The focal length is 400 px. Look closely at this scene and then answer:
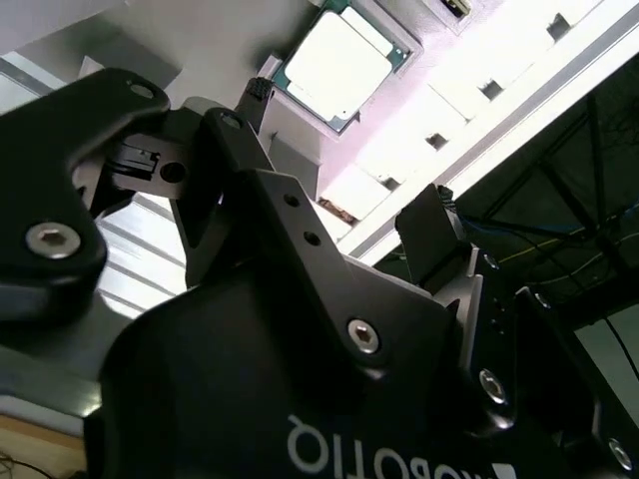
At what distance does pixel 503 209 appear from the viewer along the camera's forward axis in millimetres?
1256

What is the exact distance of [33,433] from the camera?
2.734 ft

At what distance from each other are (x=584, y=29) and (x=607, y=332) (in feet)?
4.289

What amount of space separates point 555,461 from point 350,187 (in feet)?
0.655

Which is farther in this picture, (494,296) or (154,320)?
(494,296)

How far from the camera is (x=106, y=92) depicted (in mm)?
92

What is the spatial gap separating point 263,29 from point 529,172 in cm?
115.7

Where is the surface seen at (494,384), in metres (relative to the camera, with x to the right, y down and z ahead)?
(0.035, 0.029, 0.078)

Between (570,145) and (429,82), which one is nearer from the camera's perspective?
(429,82)

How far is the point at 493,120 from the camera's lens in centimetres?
22.9

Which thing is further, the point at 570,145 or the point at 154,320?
the point at 570,145

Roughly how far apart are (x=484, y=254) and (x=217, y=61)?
0.541 ft

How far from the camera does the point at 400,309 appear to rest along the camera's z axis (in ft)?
0.299

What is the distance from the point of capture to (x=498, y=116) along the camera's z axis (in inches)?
8.97

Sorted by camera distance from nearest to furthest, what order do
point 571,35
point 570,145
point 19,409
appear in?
point 571,35 → point 19,409 → point 570,145

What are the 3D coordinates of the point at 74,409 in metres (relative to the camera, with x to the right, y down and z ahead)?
(-0.039, 0.027, 0.063)

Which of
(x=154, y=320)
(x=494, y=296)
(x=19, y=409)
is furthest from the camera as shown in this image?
(x=19, y=409)

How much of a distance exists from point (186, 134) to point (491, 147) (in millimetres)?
195

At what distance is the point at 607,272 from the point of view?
4.423 feet

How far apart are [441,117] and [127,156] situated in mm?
184

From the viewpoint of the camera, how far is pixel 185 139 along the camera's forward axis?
0.106 metres

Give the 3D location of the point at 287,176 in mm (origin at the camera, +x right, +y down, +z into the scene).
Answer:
(-7, -15, 98)

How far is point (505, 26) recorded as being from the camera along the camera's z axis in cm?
19.9
